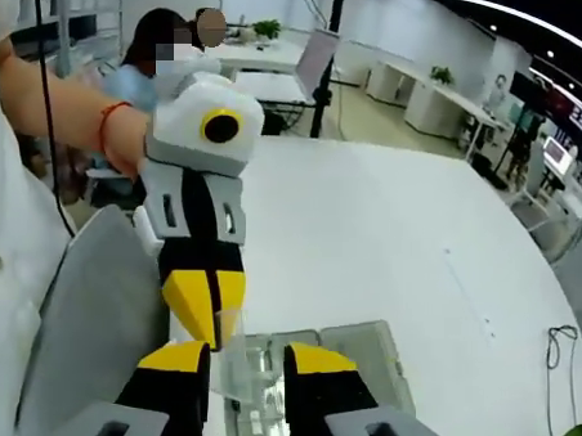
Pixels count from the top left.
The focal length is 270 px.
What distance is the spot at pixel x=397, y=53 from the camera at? 416.1 centimeters
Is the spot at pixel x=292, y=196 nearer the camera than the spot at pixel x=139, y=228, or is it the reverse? the spot at pixel x=139, y=228
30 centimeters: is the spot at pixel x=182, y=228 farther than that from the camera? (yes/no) no
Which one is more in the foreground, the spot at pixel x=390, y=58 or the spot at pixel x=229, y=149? the spot at pixel x=229, y=149
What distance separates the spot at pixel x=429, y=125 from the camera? 347.4 centimeters
